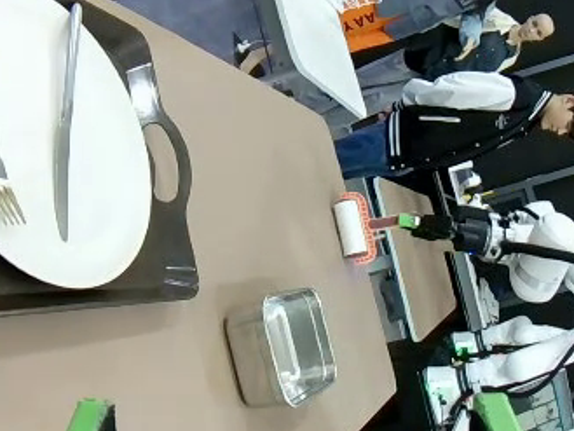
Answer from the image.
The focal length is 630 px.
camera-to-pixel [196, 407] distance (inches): 23
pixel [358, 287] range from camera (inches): 47
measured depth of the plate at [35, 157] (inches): 18
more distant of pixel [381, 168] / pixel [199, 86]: pixel [381, 168]
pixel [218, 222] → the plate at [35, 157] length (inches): 12
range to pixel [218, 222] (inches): 29
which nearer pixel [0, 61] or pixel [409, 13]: pixel [0, 61]
